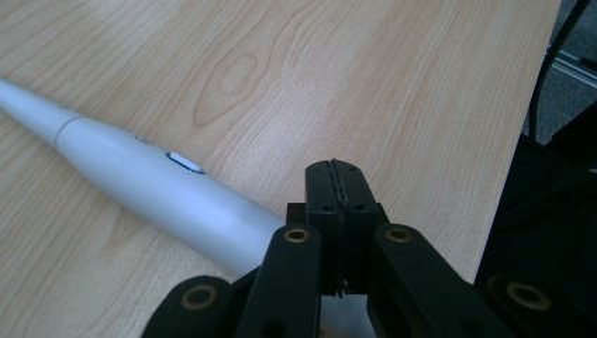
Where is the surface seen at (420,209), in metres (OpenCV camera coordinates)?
(0.051, 0.017, 0.129)

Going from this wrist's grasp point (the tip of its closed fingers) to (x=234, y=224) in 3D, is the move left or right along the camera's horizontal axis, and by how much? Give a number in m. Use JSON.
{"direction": "left", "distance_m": 0.028}

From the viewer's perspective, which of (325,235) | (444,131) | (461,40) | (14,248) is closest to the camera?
(325,235)

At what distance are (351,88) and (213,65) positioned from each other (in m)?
0.066

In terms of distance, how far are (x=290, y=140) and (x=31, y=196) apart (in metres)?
0.103

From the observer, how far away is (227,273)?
0.108m

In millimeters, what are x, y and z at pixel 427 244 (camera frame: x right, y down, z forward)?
(29, 17, 68)

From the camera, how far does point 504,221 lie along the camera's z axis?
0.177m

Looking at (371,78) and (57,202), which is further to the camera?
(371,78)

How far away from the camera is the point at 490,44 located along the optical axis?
0.165m

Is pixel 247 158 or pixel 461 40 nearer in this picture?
pixel 247 158

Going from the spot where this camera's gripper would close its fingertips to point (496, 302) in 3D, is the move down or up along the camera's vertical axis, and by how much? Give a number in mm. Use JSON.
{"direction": "down", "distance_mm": 17}

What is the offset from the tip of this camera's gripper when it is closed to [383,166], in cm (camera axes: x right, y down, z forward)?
(2.8, -0.8, 2.1)

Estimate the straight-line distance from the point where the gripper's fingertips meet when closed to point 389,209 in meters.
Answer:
0.033

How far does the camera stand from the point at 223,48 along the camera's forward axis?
148 millimetres

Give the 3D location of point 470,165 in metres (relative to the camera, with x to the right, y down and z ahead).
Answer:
(0.078, -0.002, 0.139)

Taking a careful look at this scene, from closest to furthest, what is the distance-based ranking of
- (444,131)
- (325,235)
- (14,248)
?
(325,235)
(14,248)
(444,131)

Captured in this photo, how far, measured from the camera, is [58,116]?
4.63 inches

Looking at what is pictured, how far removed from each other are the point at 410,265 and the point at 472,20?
167mm

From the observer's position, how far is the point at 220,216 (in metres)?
0.088

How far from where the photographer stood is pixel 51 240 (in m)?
0.112

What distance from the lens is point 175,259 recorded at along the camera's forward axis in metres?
0.114

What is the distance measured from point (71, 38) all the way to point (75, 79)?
0.90 inches

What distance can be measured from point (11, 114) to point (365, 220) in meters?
0.143

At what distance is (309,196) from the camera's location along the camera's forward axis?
0.277 ft

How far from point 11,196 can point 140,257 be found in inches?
2.17
